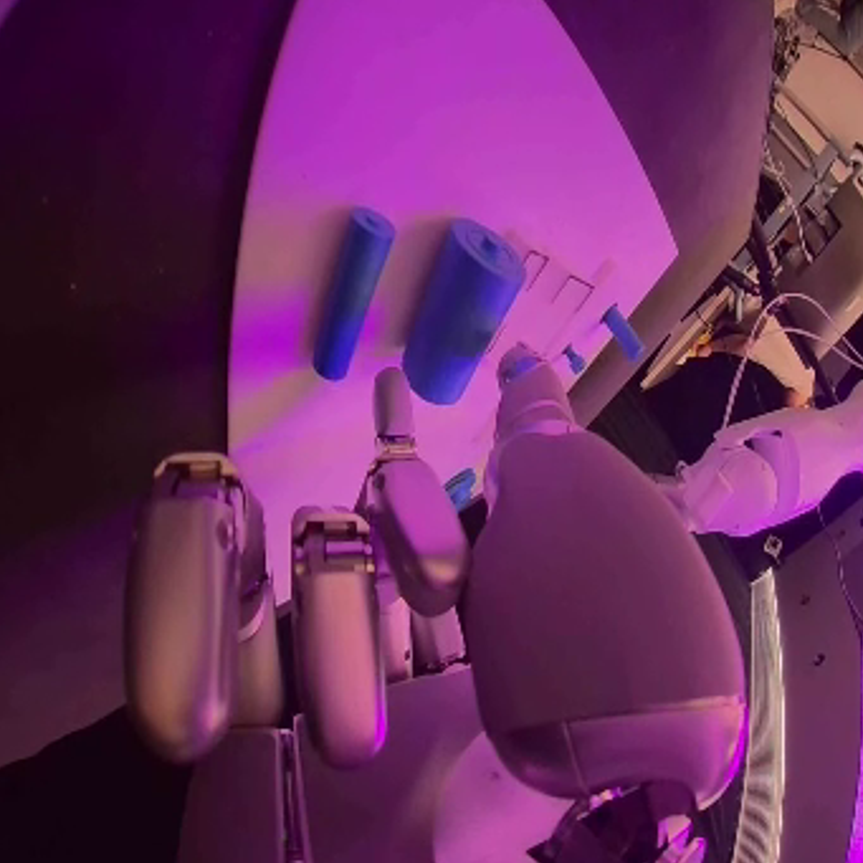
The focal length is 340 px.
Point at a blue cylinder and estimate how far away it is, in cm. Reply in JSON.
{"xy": [477, 277], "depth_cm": 11.4}
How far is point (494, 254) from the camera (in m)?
0.12
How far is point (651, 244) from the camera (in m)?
0.24
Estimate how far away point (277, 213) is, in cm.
7.7
